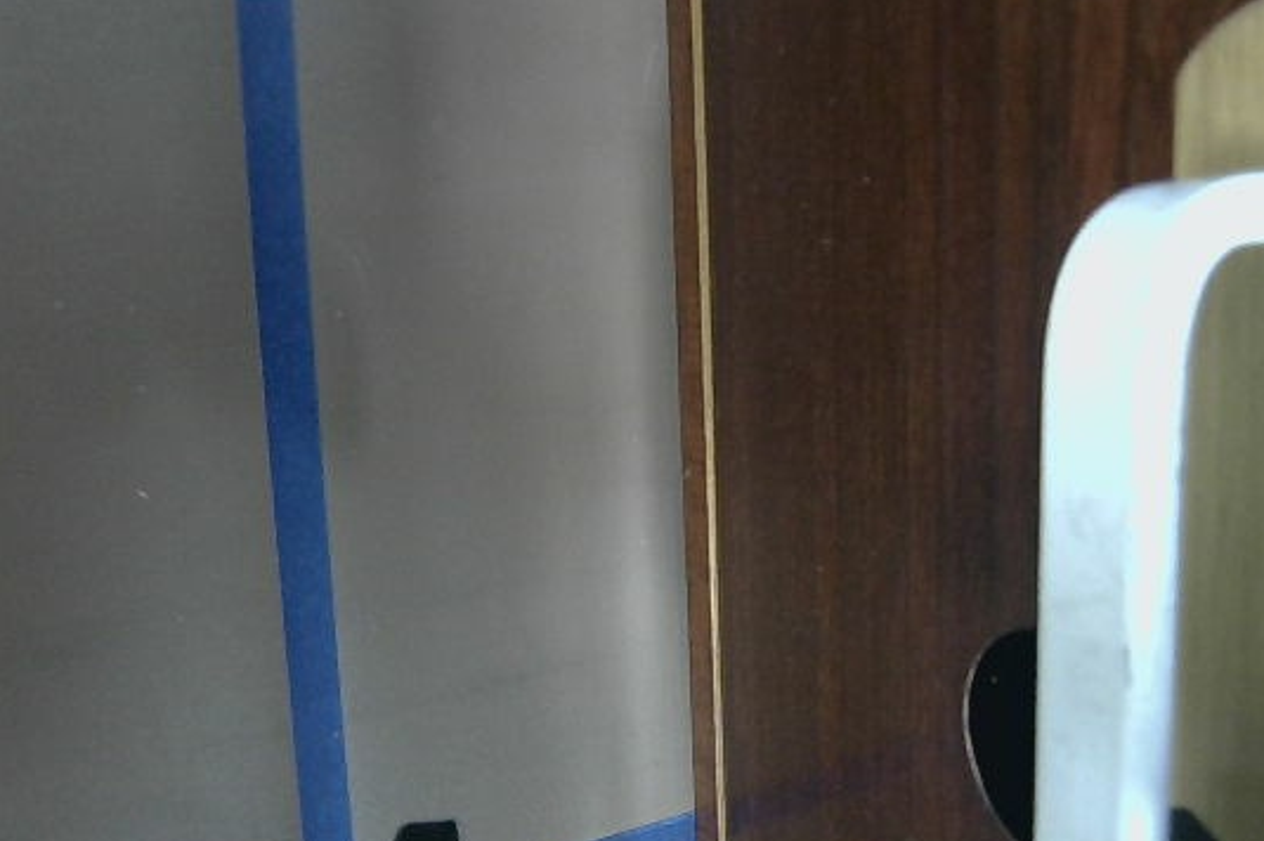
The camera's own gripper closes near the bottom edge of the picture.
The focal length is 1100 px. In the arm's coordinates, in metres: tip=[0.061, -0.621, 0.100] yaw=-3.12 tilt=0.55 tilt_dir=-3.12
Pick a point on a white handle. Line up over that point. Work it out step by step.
White handle: at (1111, 587)
Spot straight below the gripper: (520, 660)
Offset right in the image ≈ 0.005 m
Offset up in the image ≈ 0.048 m
Image right, in the arm's axes = (cos(yaw), sin(yaw)) = (cos(-3.12), sin(-3.12)) = (-1.000, -0.022)
Image up, in the arm's axes = (-sin(yaw), cos(yaw)) = (0.022, -1.000)
Move = offset right × image right + offset up × image up = 0.005 × (-1.000, -0.022) + 0.048 × (0.022, -1.000) = (-0.004, -0.048) m
Goal = tip + move = (0.061, -0.621) + (-0.004, -0.048) = (0.057, -0.669) m
Length of the move = √((-0.004)² + (-0.048)²) = 0.048 m
Lined up already (within 0.02 m)? 0.048 ≥ 0.02, so no
